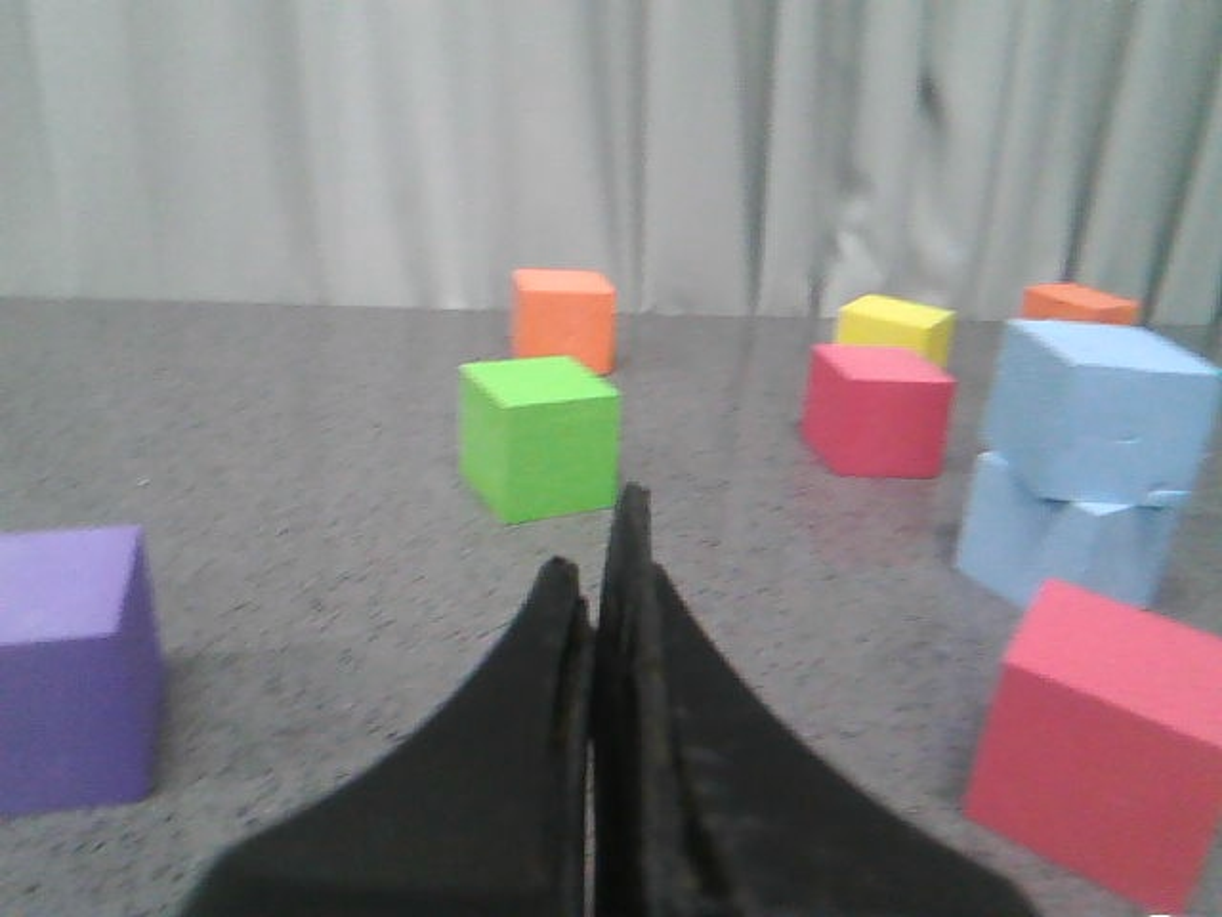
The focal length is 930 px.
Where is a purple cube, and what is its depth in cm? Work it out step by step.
Pixel: (83, 673)
Endpoints: (82, 530), (82, 805)
Size in pixels = 805 - 530 = 275 px
Real size: about 8.1 cm
Depth = focal length * real size / size in pixels = 930 * 8.1 / 275 = 27.4 cm
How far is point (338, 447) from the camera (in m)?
0.51
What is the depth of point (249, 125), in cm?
69.6
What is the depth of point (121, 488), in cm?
44.8
